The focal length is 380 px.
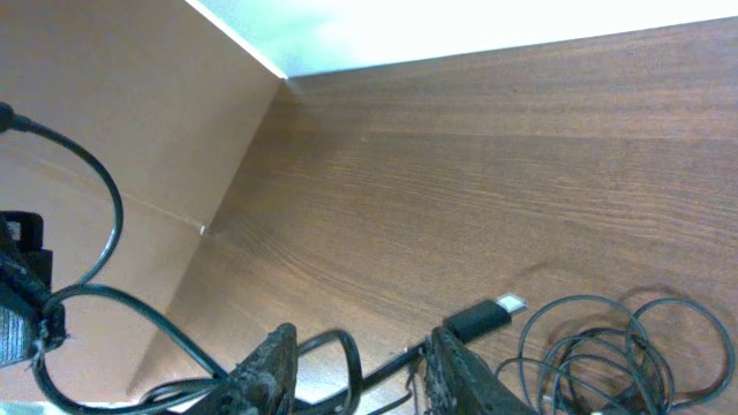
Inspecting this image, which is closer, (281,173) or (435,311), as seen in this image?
(435,311)

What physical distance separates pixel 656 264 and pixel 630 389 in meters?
0.112

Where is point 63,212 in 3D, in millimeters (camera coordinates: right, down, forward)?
(-543, 10, 667)

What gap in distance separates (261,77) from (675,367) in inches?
35.00

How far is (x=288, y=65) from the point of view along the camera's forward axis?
86.2cm

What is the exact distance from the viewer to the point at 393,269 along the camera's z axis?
507 millimetres

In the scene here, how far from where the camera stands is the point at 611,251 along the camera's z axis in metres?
0.361

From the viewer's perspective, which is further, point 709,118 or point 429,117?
point 429,117

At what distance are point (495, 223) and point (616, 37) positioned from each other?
270 millimetres

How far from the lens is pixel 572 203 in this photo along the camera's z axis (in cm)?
40.1

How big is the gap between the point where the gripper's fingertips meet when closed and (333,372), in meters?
0.444

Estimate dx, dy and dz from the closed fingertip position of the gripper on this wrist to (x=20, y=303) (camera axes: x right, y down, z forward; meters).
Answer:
(-0.112, -0.004, 0.026)

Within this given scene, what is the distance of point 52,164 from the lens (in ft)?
2.117

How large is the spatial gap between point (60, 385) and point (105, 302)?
165 mm

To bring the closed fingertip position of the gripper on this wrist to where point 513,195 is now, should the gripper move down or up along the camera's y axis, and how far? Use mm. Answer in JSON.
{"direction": "up", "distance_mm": 49}

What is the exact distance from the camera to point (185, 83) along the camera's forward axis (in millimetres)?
775

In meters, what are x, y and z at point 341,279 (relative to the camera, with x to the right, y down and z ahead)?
(-0.035, 0.107, 0.555)

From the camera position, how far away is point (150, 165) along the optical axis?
75.4 cm

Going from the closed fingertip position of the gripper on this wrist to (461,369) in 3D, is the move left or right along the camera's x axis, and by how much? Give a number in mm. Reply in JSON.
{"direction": "right", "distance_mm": 18}

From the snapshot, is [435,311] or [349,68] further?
[349,68]

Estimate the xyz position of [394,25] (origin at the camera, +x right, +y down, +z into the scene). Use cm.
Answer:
(4.7, -29.4, 60.4)

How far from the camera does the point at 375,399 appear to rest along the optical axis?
0.446 meters

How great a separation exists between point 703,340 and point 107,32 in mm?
930

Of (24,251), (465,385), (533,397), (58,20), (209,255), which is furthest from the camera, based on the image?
(209,255)

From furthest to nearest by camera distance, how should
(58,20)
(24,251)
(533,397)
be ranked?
1. (58,20)
2. (533,397)
3. (24,251)

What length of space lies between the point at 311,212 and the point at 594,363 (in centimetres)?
46.2

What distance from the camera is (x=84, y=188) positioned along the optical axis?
68.4cm
